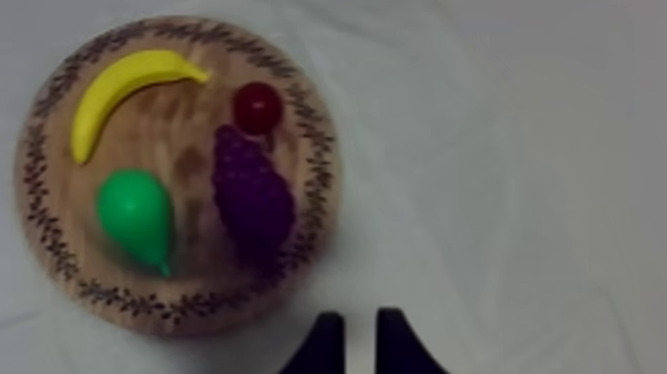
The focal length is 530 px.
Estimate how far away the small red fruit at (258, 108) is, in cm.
47.8
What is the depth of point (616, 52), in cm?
50.0
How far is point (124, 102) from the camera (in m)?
0.435
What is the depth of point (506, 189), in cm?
54.7
